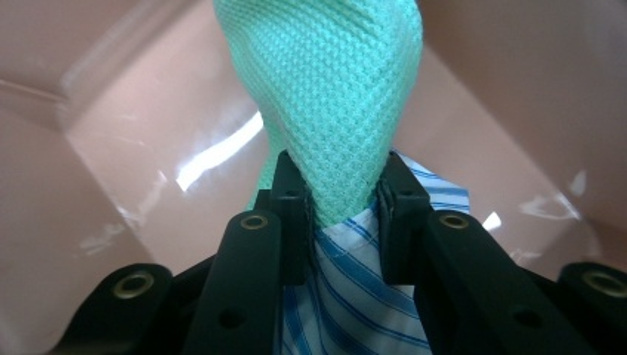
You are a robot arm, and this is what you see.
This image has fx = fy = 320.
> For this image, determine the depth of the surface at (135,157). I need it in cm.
17.8
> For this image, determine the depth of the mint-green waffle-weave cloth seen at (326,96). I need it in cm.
8.9
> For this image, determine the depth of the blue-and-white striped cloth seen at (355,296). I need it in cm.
9.2
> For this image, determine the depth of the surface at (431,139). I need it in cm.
15.8
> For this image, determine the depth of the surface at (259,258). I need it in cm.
6.4
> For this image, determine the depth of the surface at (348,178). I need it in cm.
8.9
